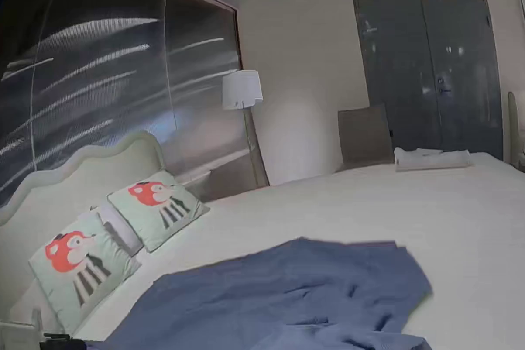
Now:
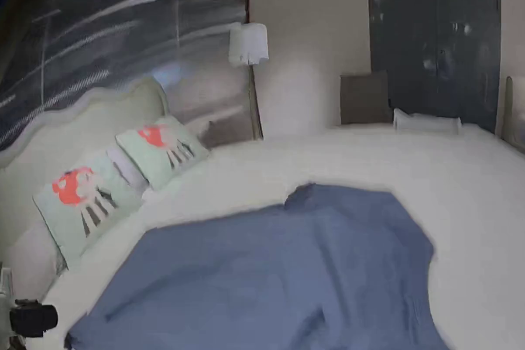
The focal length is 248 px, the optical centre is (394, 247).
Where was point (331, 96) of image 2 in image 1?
[332, 134]
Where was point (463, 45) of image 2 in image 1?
[459, 66]
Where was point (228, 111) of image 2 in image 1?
[229, 157]
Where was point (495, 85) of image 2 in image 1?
[498, 103]
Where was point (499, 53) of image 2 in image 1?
[497, 70]
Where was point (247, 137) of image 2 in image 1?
[249, 185]
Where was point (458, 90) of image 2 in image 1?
[460, 114]
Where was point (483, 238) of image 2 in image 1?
[513, 338]
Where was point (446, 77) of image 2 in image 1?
[446, 101]
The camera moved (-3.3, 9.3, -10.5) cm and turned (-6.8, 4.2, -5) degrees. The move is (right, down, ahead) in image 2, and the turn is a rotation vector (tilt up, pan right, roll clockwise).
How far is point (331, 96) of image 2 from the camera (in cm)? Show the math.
Match in image 1: (332, 134)
Lens distortion: too large to triangulate
Depth ≈ 234.1 cm
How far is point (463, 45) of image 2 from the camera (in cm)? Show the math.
Match in image 1: (459, 66)
Lens distortion: too large to triangulate
Depth ≈ 206.1 cm
